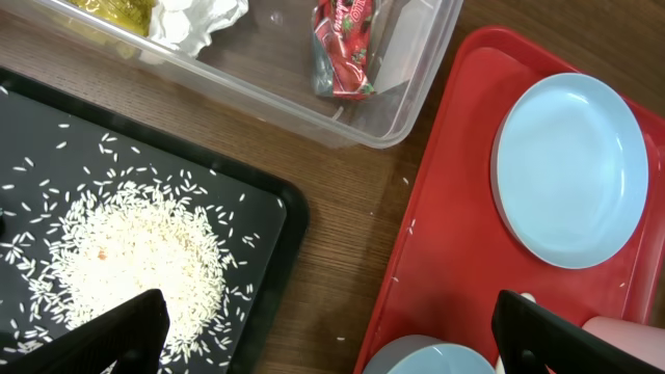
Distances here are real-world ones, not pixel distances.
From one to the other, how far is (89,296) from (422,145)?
0.277 meters

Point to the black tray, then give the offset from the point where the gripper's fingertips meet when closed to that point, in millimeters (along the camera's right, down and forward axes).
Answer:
(261,192), offset (-54, -30, 162)

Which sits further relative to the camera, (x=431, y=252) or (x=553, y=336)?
(x=431, y=252)

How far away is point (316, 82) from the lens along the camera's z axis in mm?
259

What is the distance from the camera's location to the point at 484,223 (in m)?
0.311

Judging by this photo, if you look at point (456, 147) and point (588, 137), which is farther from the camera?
point (588, 137)

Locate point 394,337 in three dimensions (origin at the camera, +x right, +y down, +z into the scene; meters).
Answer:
(0.052, 0.127, 0.286)

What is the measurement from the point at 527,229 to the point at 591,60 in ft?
0.648

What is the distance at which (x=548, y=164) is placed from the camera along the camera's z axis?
32.9 centimetres

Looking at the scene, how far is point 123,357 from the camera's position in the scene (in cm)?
7.9

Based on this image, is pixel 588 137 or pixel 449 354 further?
pixel 588 137

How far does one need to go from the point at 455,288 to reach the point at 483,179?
103 mm

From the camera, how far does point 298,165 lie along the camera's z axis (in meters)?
0.268

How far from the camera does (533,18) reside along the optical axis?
0.333m

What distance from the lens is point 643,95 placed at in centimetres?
37.2

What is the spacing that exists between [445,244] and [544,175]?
128 millimetres

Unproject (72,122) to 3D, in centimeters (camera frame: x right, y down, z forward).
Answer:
(-17.5, -4.5, 22.4)

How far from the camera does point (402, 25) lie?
0.254 metres
